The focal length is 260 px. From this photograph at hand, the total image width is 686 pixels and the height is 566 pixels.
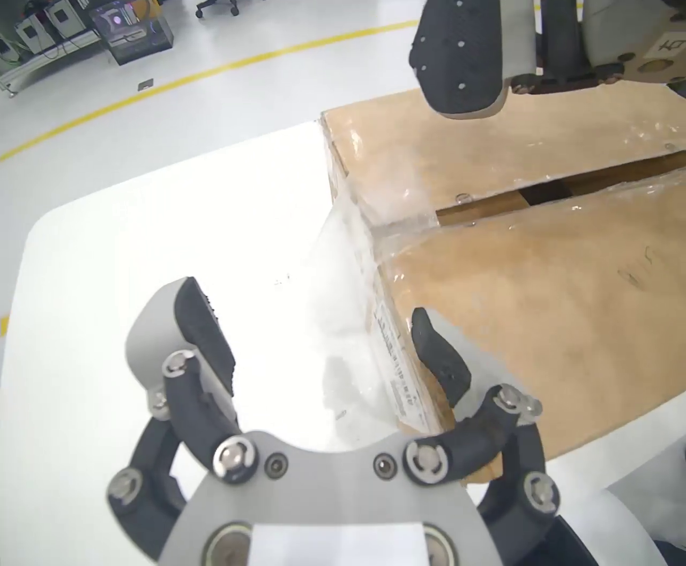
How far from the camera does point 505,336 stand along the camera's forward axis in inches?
4.63

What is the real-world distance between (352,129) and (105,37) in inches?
119.25

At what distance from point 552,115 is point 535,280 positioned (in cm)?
14.3

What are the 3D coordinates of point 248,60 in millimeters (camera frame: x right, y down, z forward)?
(-603, -1616, 1739)

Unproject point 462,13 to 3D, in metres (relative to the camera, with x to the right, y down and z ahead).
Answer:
(0.050, -0.105, 0.089)

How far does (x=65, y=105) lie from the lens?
5.711ft

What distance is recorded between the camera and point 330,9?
6.538 feet

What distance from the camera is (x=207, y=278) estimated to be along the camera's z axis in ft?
1.093

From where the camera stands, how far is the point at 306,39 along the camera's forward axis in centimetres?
180.8

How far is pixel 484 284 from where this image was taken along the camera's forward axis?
0.417 feet

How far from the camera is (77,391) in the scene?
0.936 ft

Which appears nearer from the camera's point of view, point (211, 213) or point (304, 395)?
point (304, 395)

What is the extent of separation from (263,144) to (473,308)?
1.420 feet

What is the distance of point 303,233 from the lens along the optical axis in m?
0.348

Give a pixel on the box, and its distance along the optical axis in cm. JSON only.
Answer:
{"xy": [536, 301], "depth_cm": 12.5}

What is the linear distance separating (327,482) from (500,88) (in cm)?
15.4

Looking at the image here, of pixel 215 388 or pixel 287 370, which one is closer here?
pixel 215 388

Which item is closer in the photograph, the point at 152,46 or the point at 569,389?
the point at 569,389
